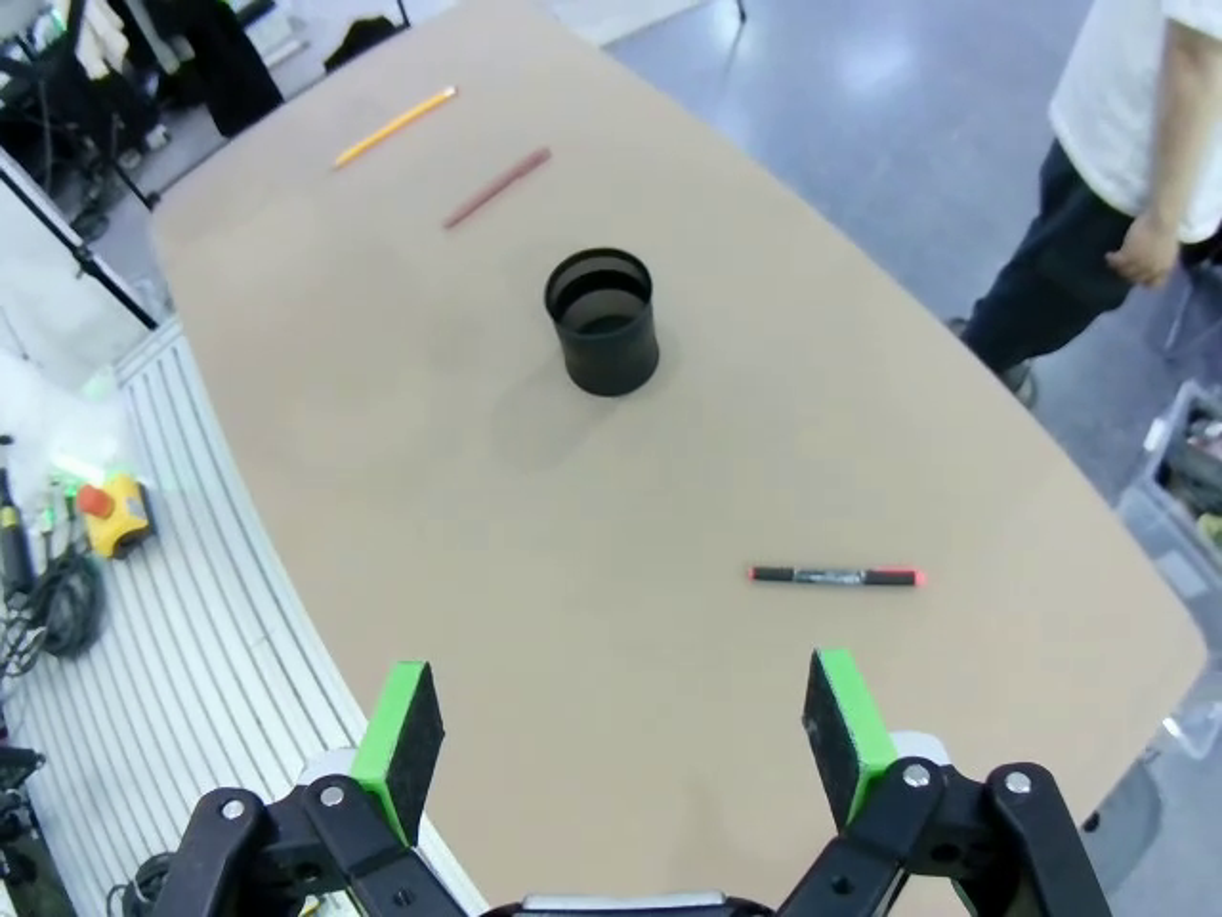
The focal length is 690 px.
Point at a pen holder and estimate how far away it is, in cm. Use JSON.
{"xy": [600, 291], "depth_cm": 55.1}
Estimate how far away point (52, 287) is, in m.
1.133
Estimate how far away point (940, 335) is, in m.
0.568
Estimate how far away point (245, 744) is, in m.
0.645
